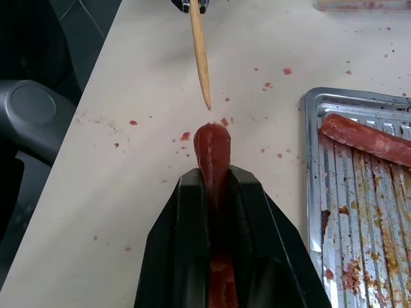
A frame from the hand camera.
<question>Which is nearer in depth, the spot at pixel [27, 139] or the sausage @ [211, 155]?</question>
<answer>sausage @ [211, 155]</answer>
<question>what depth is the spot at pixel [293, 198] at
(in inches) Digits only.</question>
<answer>6.7</answer>
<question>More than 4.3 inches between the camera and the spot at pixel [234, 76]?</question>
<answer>Yes.</answer>
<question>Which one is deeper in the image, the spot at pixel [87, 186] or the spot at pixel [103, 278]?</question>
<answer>spot at pixel [87, 186]</answer>
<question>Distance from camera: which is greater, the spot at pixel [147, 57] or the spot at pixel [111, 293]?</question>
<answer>spot at pixel [147, 57]</answer>
